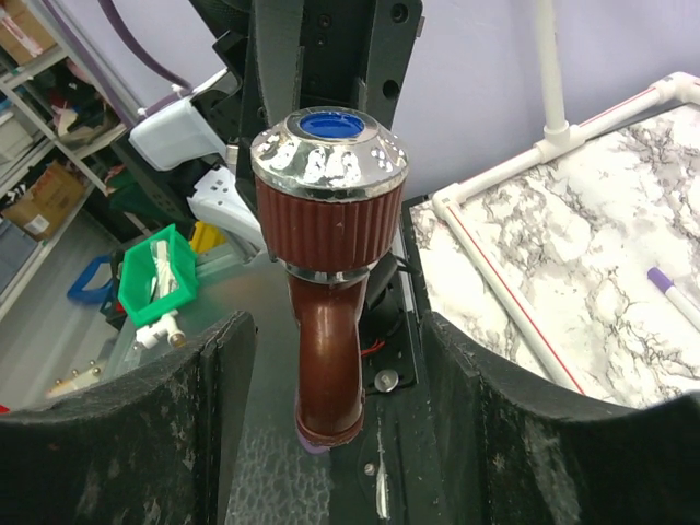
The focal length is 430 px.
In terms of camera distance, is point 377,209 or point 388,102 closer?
point 377,209

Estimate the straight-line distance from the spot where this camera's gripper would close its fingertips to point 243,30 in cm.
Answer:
20.0

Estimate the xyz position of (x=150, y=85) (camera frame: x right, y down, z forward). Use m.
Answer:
(-0.296, -0.262, 0.619)

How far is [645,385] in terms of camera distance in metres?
0.394

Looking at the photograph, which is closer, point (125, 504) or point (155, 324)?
point (125, 504)

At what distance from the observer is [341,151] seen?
3.64 inches

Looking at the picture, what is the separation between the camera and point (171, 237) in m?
0.840

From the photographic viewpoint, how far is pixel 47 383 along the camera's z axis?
202.2 cm

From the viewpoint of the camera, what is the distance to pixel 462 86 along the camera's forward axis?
0.647 metres

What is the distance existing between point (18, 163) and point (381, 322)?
2290 mm

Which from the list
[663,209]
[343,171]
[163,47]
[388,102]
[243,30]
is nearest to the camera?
[343,171]

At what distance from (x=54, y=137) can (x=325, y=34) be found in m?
2.459

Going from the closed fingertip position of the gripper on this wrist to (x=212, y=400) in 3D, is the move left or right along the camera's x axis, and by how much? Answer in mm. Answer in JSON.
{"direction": "left", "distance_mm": 27}

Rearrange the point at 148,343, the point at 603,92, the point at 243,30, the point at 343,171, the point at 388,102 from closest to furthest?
the point at 343,171
the point at 388,102
the point at 243,30
the point at 603,92
the point at 148,343

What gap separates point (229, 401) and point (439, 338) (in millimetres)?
58

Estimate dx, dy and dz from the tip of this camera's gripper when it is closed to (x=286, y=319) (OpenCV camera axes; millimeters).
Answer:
(-98, 64, 510)

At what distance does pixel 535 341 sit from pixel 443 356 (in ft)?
1.278

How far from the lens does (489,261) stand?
54.2 cm

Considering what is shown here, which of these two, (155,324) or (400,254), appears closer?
(400,254)

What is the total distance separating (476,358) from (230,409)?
0.066 metres

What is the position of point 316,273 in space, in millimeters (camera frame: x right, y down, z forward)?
(-9, 2, 108)

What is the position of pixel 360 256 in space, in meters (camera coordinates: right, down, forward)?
(0.002, -0.002, 0.103)

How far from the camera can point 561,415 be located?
61mm

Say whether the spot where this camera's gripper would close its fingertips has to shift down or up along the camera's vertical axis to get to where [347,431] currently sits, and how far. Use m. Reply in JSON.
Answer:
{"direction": "down", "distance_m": 0.027}

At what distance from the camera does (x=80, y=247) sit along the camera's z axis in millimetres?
2454

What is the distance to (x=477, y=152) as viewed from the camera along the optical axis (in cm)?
72.3

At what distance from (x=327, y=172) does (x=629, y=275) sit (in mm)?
496
